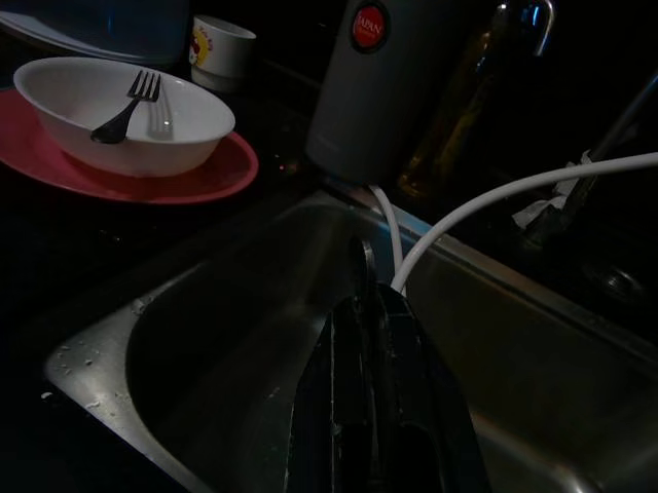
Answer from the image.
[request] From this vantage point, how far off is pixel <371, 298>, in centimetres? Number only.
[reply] 9.4
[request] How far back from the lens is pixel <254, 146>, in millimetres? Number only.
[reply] 504
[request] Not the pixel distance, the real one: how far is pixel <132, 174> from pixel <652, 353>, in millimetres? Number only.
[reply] 515
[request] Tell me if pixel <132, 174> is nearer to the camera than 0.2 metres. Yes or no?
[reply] no
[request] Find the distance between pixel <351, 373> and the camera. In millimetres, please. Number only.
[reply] 76
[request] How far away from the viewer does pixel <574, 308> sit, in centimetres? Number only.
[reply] 43.3
